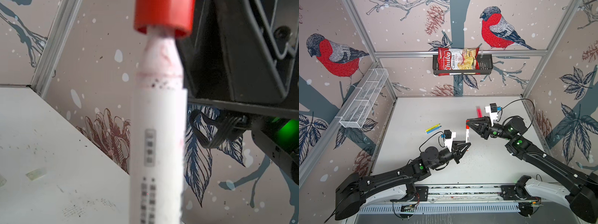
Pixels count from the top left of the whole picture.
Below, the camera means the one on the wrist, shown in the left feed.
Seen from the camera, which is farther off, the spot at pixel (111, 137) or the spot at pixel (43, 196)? The spot at pixel (111, 137).
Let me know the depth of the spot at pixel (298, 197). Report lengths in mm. 593mm.
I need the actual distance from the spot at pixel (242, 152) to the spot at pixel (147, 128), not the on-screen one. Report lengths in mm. 622mm.
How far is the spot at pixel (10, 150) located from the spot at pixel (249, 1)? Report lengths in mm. 563mm.
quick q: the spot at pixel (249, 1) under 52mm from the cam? No.
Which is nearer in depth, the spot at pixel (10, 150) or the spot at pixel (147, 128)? The spot at pixel (147, 128).
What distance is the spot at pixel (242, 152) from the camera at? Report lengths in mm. 631mm.
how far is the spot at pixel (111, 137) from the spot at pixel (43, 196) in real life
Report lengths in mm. 340mm.
